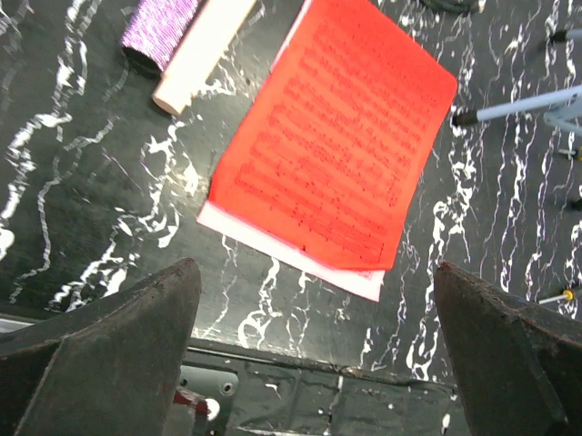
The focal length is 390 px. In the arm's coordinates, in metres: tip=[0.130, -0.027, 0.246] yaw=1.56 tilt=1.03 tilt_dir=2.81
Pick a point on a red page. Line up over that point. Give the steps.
Red page: at (316, 174)
Where the gripper would land: (198, 257)
Offset right in the picture ≈ 0.118 m
Offset up in the picture ≈ 0.085 m
Picture right, in the arm's axes = (cos(yaw), sin(yaw)) = (cos(1.56), sin(1.56)) = (0.011, 1.000)
Picture up, in the arm's axes = (-sin(yaw), cos(yaw)) = (-1.000, 0.011)
Move = offset right * picture right + offset up * picture up = 0.118 * (0.011, 1.000) + 0.085 * (-1.000, 0.011) = (-0.084, 0.119) m
New position = tip + move = (0.130, -0.027) + (-0.084, 0.119) = (0.046, 0.092) m
Distance to move = sqrt((-0.084)^2 + 0.119^2) = 0.146 m
Already lined up (within 0.02 m)? 0.146 >= 0.02, so no
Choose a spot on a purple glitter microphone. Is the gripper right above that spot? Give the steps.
Purple glitter microphone: at (161, 18)
Where the gripper would land: (198, 257)
Offset right in the picture ≈ -0.042 m
Offset up in the picture ≈ 0.197 m
Picture right, in the arm's axes = (cos(yaw), sin(yaw)) = (cos(1.56), sin(1.56)) = (0.011, 1.000)
Picture up, in the arm's axes = (-sin(yaw), cos(yaw)) = (-1.000, 0.011)
Move = offset right * picture right + offset up * picture up = -0.042 * (0.011, 1.000) + 0.197 * (-1.000, 0.011) = (-0.197, -0.040) m
New position = tip + move = (0.130, -0.027) + (-0.197, -0.040) = (-0.067, -0.067) m
Distance to move = sqrt((-0.197)^2 + (-0.040)^2) = 0.201 m
Lined up (within 0.02 m)? 0.201 >= 0.02, so no
